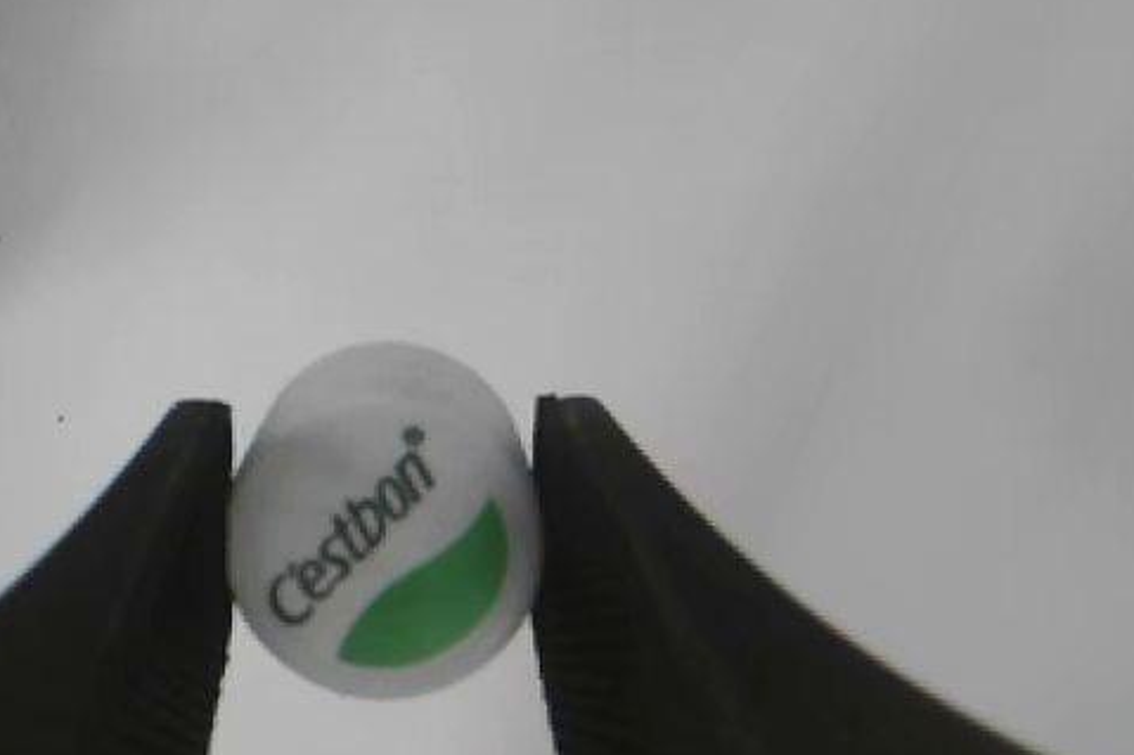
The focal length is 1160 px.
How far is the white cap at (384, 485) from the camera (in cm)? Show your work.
Physical size ≈ 3.4 cm
Edge pixels: (384, 344), (384, 699)
Size in pixels = 699 - 344 = 355 px
Distance from the camera = focal length · physical size / size in pixels = 1160 · 3.4 / 355 = 11.1 cm
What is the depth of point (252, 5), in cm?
33.8
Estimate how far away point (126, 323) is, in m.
0.345
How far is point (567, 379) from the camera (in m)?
0.340
